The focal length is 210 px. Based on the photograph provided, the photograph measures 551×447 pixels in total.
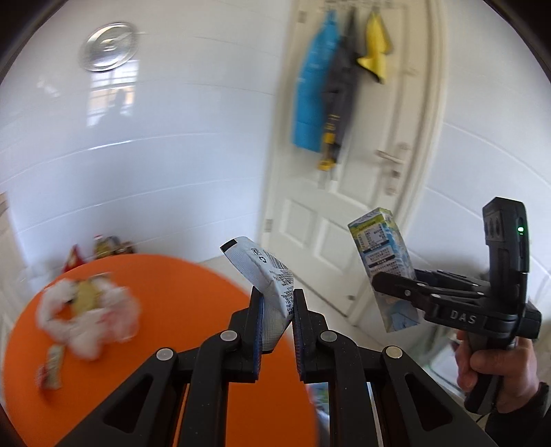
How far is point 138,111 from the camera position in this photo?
2.434ft

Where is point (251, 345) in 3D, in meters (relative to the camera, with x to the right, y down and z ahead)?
(-0.009, 0.043, 0.073)

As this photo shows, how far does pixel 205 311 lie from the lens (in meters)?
0.38

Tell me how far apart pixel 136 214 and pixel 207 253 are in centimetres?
54.6

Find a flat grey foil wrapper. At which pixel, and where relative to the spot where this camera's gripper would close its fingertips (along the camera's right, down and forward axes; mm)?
[267, 275], offset (-4, -13, -23)

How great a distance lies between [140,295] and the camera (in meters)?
0.38

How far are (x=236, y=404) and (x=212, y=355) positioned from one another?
0.27 m

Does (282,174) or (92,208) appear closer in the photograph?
(92,208)

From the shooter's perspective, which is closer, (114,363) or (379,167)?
(114,363)

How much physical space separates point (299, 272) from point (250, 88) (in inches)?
49.23

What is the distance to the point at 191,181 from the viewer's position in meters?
1.08

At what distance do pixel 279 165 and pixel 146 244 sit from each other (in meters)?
0.96

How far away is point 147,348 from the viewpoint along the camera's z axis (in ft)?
0.93

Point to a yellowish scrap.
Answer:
(86, 295)

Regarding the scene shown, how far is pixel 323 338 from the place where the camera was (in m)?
0.07

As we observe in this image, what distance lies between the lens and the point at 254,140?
1.16m

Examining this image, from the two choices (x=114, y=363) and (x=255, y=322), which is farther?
(x=114, y=363)

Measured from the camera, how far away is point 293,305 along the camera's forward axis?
0.343 feet

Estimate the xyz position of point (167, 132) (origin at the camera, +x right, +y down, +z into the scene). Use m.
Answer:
(-0.528, -0.491, 0.878)

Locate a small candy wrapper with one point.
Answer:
(51, 370)
